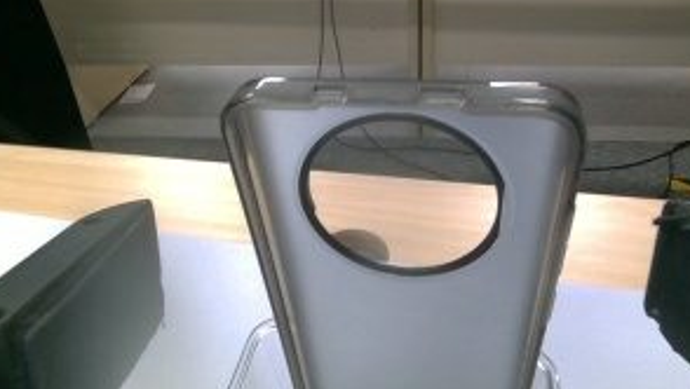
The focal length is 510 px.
I want to know how far the translucent phone case at pixel (404, 291) is from the camera. -> 14.8 cm
From where this photo was taken, how far away is the spot at pixel (592, 8)? -> 121.7 cm
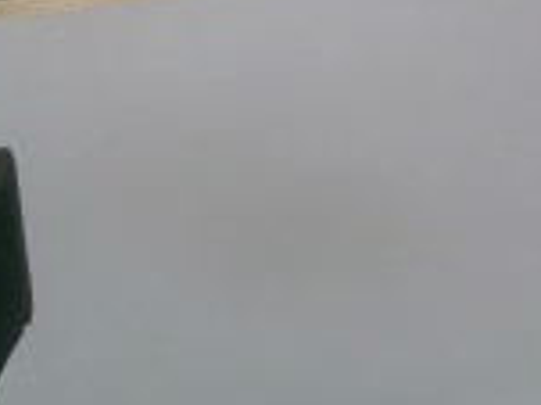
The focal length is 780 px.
I want to know how far the bare sheet at pixel (302, 198) is from the camera. -> 28.6 cm
From where this photo was taken, how far away is the spot at pixel (48, 356)? -> 22.5 cm
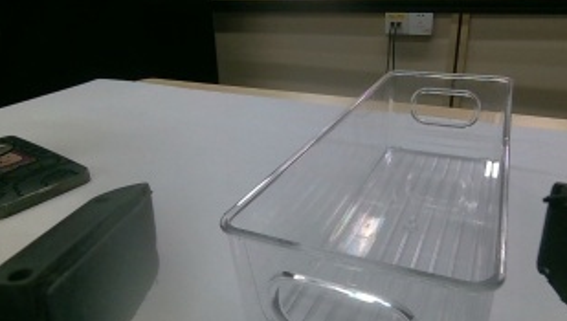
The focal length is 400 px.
I want to know how far the flat dark case at pixel (6, 173) is from the camera. -> 35.8 cm
From where this photo was taken, how far away is the spot at pixel (200, 235)? -> 27.2 cm
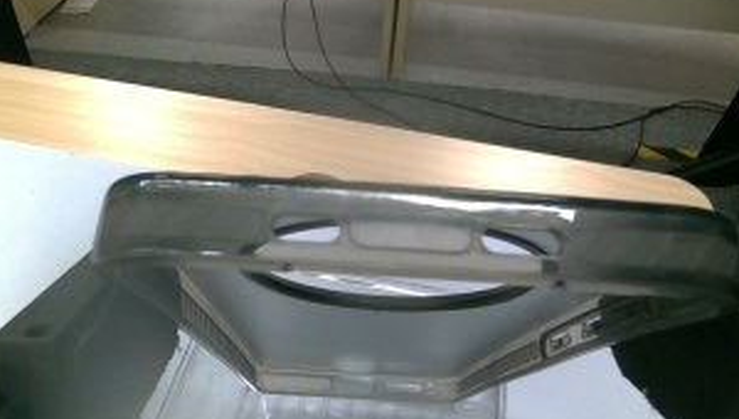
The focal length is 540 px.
I want to know how far the spot at pixel (705, 341) is from the camera. -> 7.6 cm
From where this photo was taken, how far away is the spot at pixel (540, 279)? -> 6.1 cm
